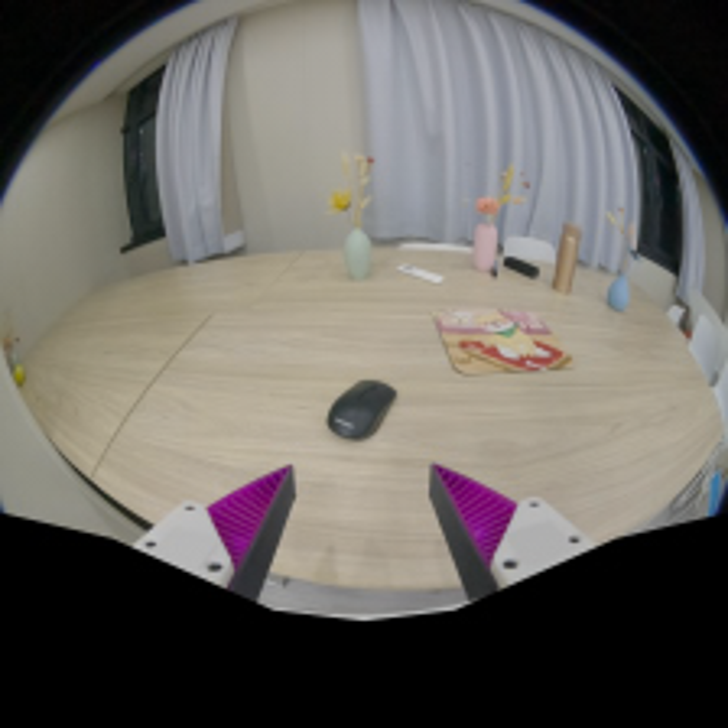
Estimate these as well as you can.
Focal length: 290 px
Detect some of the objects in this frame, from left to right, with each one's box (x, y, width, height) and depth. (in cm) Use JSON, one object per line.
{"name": "black computer mouse", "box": [328, 380, 68, 59], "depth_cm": 33.8}
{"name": "yellow flower", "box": [328, 192, 23, 19], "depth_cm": 59.1}
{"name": "green vase", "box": [344, 228, 26, 52], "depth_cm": 65.9}
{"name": "colorful mouse pad", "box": [436, 309, 136, 65], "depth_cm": 49.2}
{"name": "pink vase", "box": [474, 224, 23, 49], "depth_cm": 70.8}
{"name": "white chair", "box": [504, 237, 52, 26], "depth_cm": 121.0}
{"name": "brown cylindrical bottle", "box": [552, 224, 30, 68], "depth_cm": 57.6}

